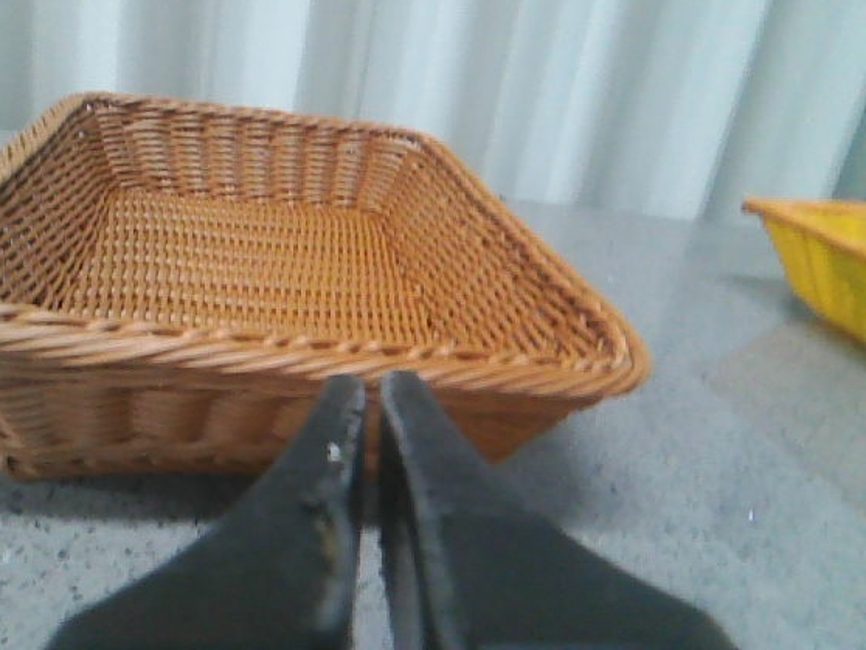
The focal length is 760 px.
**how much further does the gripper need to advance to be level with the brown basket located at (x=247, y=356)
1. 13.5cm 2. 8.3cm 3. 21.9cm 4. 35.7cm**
2

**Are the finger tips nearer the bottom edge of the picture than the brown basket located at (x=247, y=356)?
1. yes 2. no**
1

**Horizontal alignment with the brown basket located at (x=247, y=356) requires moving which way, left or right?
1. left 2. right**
1

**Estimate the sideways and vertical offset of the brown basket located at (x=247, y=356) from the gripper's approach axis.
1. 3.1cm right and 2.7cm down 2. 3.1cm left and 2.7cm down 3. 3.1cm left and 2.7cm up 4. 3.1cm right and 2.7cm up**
2

